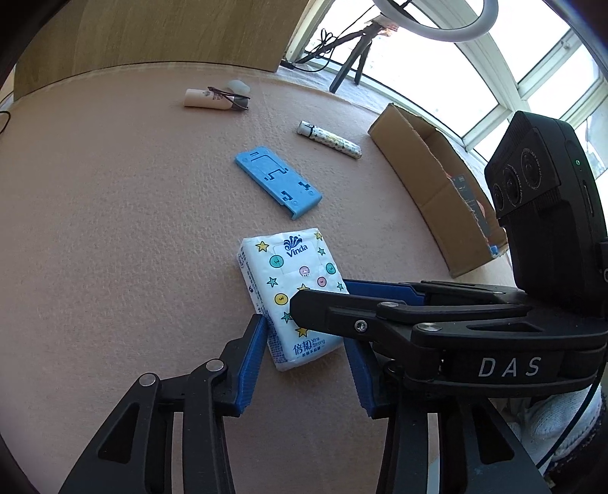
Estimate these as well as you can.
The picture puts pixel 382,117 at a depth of 29 centimeters.
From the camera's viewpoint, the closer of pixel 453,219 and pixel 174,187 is pixel 174,187.
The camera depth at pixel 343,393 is 14 centimeters.
